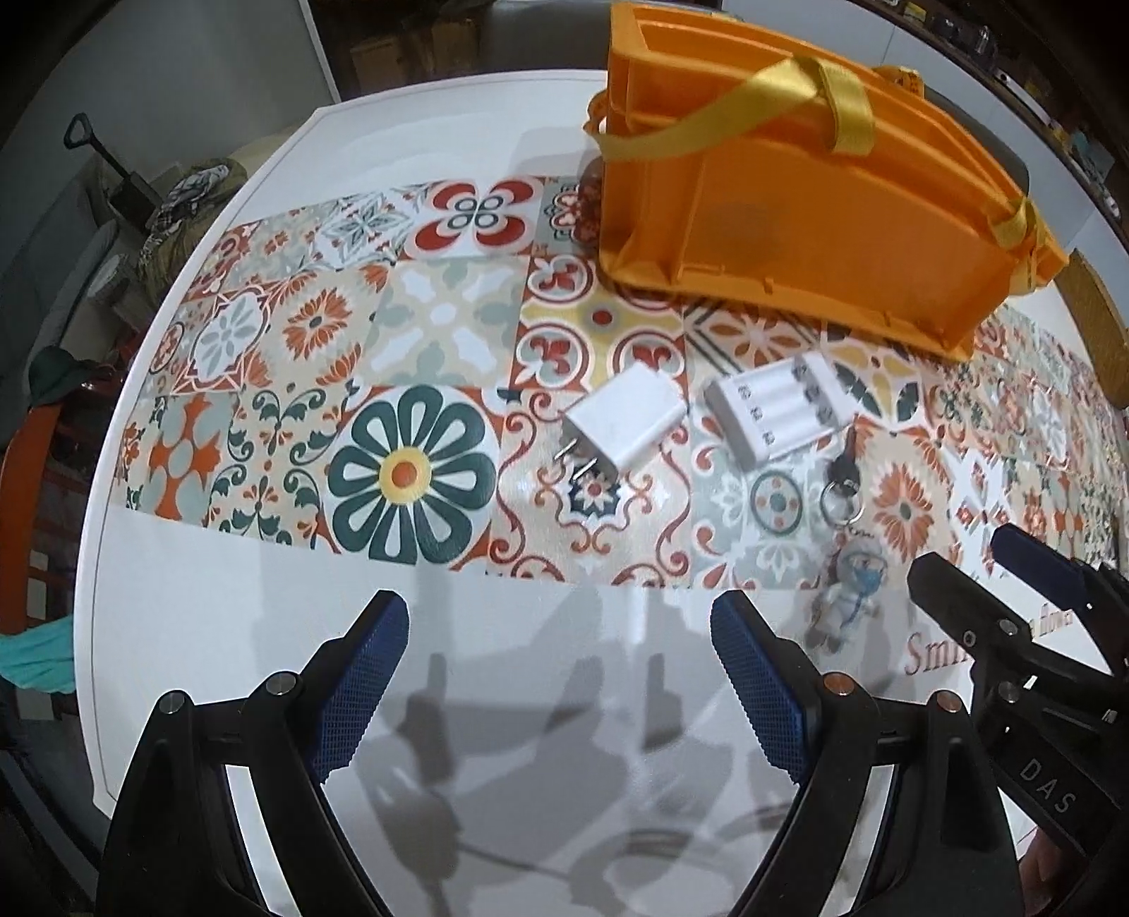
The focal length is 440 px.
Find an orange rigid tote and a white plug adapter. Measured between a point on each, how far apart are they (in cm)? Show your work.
Orange rigid tote: pixel (797, 211), depth ~ 15.9 cm
White plug adapter: pixel (627, 419), depth ~ 18.6 cm
Gap in the image plane ~ 13.7 cm
Depth gap = 18.6 - 15.9 = 2.7 cm
Distance = sqrt(gap in the image plane**2 + depth gap**2) = sqrt(13.7**2 + 2.7**2) = 14.0 cm
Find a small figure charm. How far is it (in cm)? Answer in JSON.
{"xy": [843, 600], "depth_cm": 16.5}
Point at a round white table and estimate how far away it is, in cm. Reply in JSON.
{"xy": [281, 635], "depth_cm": 18.2}
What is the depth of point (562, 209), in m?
0.264
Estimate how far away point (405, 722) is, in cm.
17.0
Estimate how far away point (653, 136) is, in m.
0.132
